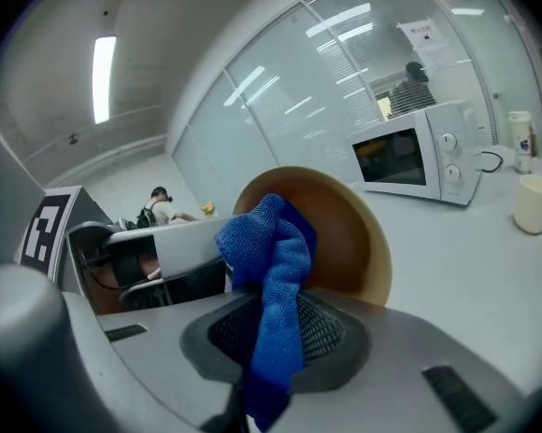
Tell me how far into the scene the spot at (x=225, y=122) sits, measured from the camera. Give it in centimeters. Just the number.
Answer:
151.5
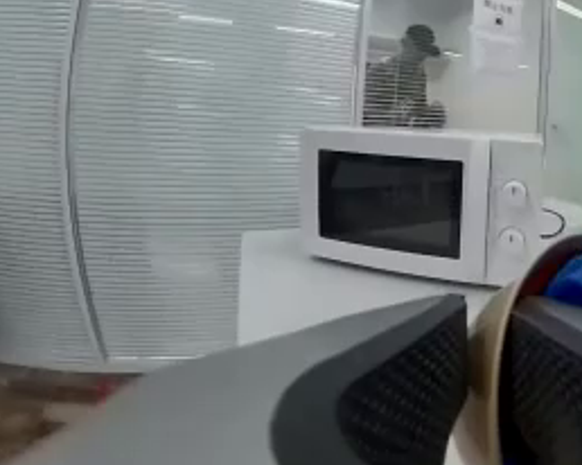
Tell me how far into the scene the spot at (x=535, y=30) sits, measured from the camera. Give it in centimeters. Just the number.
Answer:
121.2
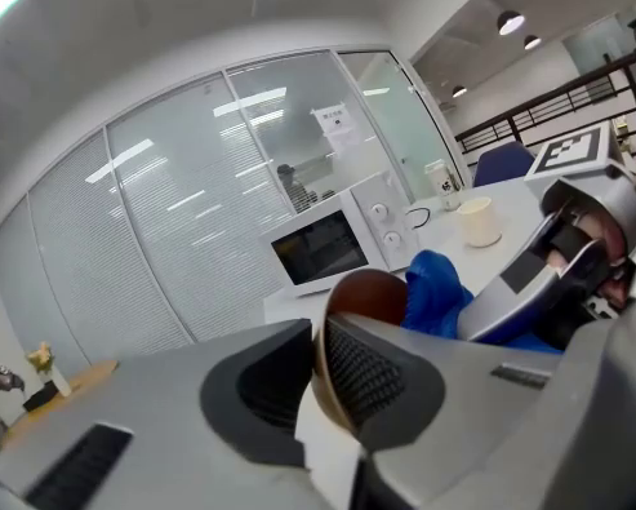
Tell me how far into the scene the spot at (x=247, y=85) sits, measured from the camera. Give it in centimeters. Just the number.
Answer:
111.4
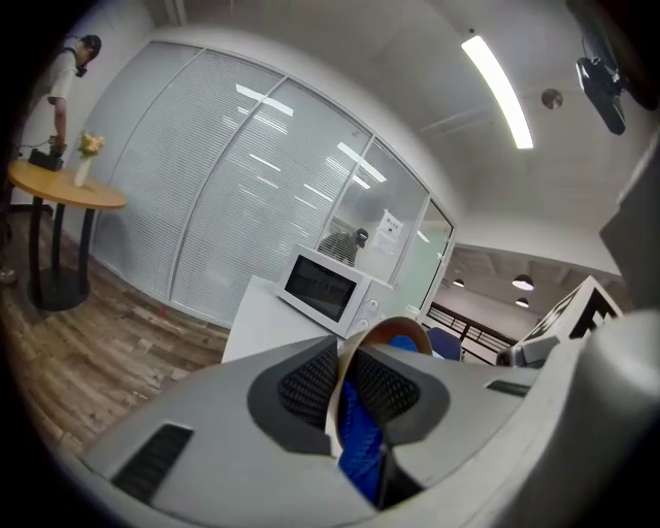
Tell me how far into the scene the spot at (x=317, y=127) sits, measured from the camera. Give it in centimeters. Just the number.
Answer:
115.4
